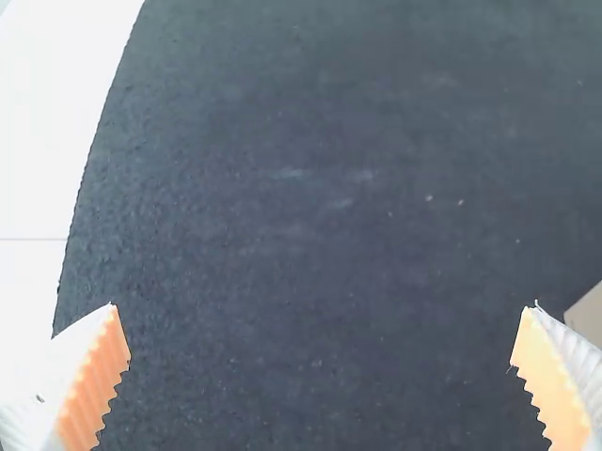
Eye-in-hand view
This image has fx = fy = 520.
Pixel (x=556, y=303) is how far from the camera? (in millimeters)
That's 366 mm.

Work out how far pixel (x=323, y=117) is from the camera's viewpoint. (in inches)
The camera is 17.2 in from pixel (x=323, y=117).

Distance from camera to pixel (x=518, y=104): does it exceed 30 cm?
yes

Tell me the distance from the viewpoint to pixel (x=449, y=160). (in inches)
Maybe 16.7 in.

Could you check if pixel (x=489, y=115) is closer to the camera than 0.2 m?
no

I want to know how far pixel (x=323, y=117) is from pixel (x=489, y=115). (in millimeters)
Somewhere around 156 mm.

